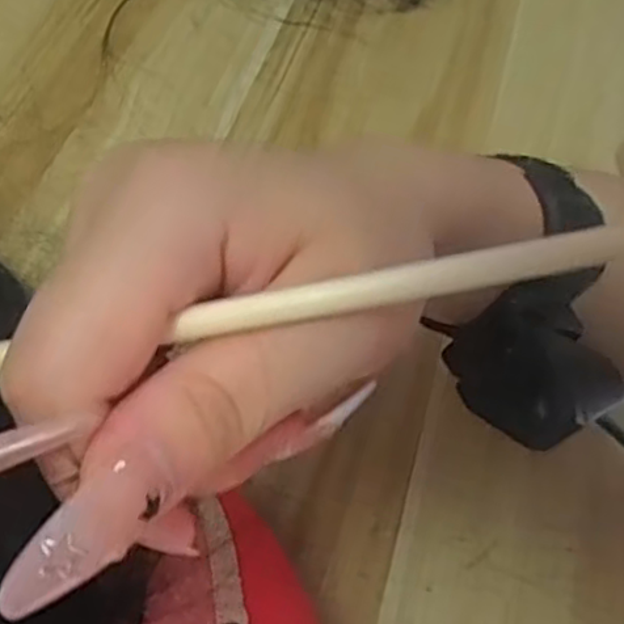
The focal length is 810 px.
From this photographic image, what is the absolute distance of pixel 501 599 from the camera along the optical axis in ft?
1.109

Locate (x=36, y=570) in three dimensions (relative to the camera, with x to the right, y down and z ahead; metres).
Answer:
(-0.039, 0.036, 0.115)

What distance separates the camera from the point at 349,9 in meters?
0.516

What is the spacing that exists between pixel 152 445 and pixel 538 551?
257mm

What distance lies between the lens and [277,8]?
516 mm

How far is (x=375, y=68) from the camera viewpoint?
19.71 inches

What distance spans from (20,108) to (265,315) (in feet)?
1.173

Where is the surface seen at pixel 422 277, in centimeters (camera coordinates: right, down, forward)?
(1.8, -0.6, 14.0)

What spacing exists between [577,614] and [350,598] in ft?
0.288

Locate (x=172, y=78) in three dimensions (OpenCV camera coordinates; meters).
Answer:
(-0.083, -0.139, 0.467)

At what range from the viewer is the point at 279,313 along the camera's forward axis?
0.141m

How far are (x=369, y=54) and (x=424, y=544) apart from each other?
0.301 metres

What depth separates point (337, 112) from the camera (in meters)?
0.464

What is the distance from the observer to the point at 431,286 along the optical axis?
140 millimetres

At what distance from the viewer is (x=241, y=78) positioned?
47.6 centimetres

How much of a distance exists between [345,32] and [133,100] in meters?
0.146

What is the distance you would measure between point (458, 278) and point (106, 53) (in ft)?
1.317

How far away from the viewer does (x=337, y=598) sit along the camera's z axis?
0.332 meters
